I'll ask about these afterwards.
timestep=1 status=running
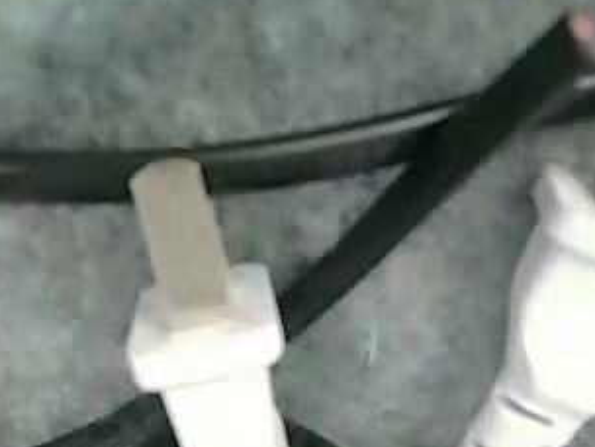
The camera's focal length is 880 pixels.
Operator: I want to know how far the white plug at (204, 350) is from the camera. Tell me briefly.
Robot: 8.8 centimetres.
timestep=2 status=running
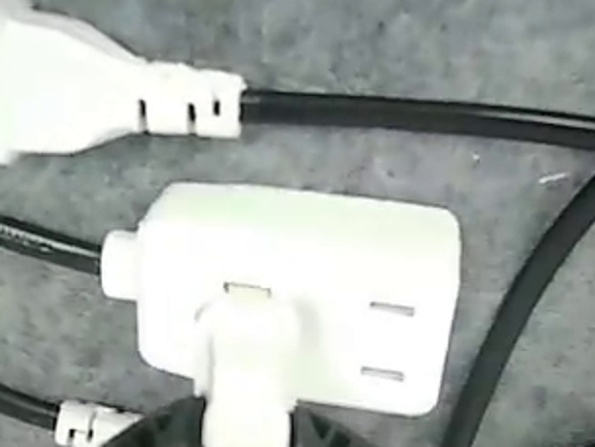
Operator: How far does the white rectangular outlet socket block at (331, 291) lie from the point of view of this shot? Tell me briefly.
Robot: 13.9 centimetres, roughly.
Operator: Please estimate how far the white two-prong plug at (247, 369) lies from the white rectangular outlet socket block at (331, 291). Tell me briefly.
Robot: 2.0 centimetres or so.
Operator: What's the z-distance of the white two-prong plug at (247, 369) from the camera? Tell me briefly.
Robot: Roughly 12.8 centimetres.
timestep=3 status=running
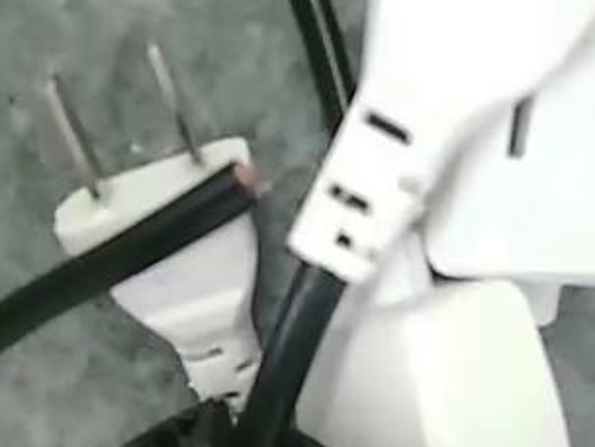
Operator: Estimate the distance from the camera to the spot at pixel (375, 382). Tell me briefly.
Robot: 11.2 centimetres.
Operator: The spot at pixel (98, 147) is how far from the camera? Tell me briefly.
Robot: Approximately 11.4 centimetres.
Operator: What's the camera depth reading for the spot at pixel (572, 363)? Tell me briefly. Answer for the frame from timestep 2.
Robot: About 15.6 centimetres.
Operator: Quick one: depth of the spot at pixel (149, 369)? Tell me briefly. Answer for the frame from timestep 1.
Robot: Roughly 8.8 centimetres.
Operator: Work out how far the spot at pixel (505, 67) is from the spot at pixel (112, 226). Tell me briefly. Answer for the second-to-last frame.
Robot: About 7.1 centimetres.
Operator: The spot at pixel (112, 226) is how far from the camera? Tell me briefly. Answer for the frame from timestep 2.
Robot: 15.5 centimetres from the camera.
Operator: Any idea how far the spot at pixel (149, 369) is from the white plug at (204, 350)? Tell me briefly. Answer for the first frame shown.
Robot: Roughly 0.6 centimetres in a straight line.
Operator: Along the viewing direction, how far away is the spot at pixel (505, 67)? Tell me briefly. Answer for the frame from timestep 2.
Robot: Maybe 13.3 centimetres.
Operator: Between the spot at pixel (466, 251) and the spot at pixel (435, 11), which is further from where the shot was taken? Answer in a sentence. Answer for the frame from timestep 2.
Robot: The spot at pixel (466, 251) sits farther back.
